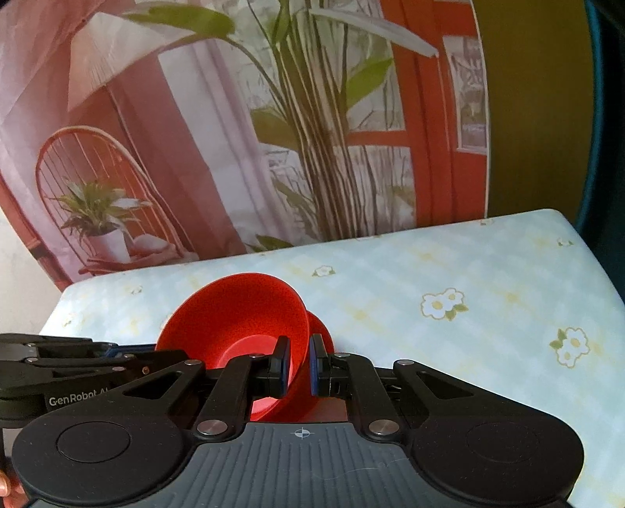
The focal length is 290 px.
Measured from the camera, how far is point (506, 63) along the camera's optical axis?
20.9cm

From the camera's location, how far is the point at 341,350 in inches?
9.91

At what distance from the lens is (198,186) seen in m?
0.427

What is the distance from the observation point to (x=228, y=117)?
0.338 m

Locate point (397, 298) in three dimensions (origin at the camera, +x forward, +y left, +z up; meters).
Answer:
(0.276, -0.095, -0.025)

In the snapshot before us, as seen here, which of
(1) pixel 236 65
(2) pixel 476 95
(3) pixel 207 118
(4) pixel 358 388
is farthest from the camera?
(3) pixel 207 118

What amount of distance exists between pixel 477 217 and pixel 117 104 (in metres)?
0.557

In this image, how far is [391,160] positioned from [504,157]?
0.157 metres

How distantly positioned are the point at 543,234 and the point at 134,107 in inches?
23.04

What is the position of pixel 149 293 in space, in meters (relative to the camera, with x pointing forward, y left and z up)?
(0.413, 0.234, -0.032)

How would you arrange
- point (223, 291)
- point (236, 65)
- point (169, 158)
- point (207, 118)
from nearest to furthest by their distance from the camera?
1. point (223, 291)
2. point (236, 65)
3. point (207, 118)
4. point (169, 158)

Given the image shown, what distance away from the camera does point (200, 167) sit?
40.1cm

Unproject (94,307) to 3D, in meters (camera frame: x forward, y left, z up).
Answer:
(0.437, 0.373, -0.063)

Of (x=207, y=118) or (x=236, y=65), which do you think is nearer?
(x=236, y=65)

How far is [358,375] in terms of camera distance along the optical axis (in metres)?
0.083

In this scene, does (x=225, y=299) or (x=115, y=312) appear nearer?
(x=225, y=299)

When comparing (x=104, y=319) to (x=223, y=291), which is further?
(x=104, y=319)

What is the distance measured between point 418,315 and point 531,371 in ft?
0.392

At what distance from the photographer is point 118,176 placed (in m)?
0.427

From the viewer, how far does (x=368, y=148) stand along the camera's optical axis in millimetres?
330

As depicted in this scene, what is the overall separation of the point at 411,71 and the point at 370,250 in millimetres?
222

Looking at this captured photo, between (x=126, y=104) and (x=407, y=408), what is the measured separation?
19.06 inches

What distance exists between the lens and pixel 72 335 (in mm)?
394
